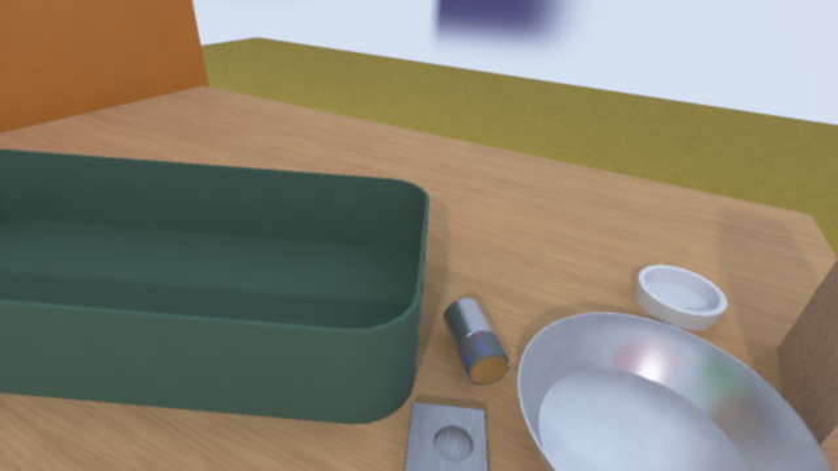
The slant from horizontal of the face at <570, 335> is 65°.
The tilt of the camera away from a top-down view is 58°.
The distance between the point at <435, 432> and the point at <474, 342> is 2.2 inches.
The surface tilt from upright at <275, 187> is 0°.
